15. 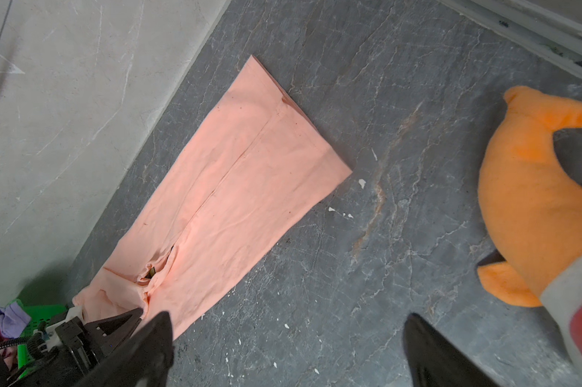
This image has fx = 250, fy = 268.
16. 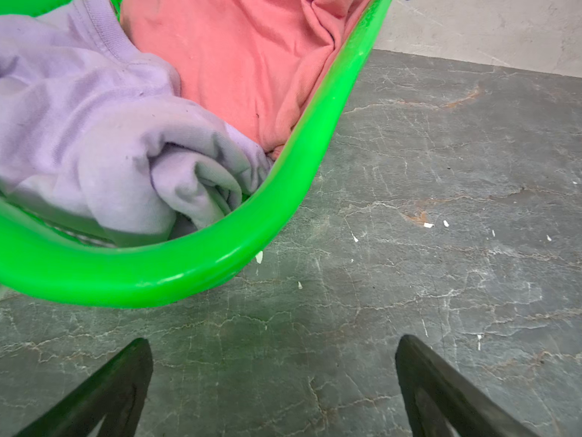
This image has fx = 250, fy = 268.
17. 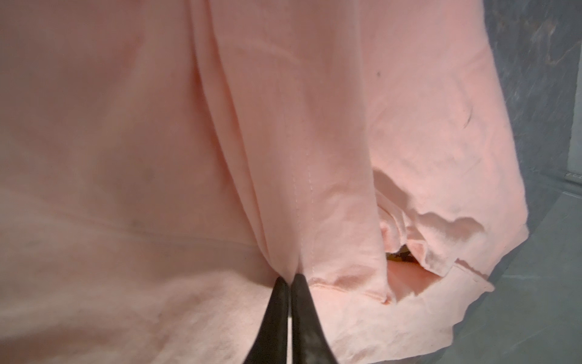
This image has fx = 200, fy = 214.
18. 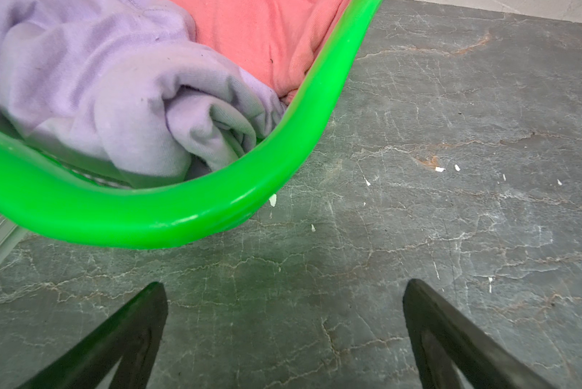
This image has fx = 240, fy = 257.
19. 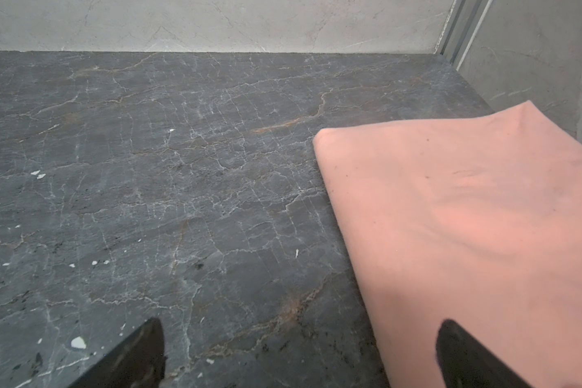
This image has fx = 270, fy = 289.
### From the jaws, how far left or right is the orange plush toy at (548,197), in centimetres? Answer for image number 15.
17.9 to the right

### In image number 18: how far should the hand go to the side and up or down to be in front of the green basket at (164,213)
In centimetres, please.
3.1 to the left and 4.8 up

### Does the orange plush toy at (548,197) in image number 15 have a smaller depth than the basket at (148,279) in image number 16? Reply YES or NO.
NO

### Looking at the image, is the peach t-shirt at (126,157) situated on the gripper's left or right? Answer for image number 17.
left

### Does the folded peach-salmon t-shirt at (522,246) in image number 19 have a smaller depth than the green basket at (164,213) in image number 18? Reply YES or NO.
NO

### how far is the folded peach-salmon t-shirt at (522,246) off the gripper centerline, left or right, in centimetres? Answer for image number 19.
15.5 to the right

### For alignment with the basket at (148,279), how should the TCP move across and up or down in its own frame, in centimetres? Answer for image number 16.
3.2 to the left and 4.5 up

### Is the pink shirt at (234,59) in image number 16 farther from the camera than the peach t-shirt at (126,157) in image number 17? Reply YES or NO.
YES

